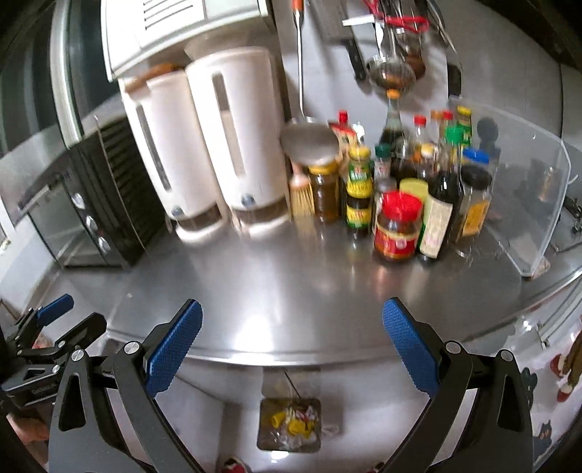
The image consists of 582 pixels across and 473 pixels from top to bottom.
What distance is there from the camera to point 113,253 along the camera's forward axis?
0.436 m

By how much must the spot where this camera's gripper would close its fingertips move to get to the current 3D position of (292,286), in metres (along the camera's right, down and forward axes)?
(0.003, 0.045, 0.250)

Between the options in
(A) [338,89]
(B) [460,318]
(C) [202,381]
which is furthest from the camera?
(C) [202,381]

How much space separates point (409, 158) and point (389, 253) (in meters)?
0.212

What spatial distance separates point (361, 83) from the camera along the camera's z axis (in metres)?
0.427

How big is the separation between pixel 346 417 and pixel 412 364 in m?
0.980

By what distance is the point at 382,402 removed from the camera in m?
0.718

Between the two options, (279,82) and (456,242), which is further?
(279,82)

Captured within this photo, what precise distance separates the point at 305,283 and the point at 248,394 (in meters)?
0.495

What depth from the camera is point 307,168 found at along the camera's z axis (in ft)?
1.477

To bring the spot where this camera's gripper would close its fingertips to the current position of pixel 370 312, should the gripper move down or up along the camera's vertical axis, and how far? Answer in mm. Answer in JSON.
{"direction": "down", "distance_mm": 76}

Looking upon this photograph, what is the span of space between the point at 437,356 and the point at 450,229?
34.0cm

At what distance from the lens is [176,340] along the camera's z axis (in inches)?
3.19

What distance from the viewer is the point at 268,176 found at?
43.4 centimetres

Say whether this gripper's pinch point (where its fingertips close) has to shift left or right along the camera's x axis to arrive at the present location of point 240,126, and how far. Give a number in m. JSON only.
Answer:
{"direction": "left", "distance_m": 0.089}

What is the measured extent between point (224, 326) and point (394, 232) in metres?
0.316

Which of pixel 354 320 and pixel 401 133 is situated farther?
pixel 401 133

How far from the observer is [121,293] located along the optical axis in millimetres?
410

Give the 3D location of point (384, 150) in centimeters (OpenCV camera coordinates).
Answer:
(19.2, -18.0, 40.0)

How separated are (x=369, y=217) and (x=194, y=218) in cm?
39.5

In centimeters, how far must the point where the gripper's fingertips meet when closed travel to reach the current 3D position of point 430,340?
8.1

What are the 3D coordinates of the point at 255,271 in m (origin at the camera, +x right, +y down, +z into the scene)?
(-0.066, 0.063, 0.418)

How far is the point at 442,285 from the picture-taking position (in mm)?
320

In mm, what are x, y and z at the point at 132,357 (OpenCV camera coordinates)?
(-58, 44, 59)

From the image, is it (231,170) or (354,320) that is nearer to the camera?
(354,320)

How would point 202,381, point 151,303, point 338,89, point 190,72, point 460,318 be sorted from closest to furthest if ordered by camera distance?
point 460,318 → point 190,72 → point 151,303 → point 338,89 → point 202,381

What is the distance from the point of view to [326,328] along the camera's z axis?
30.6 centimetres
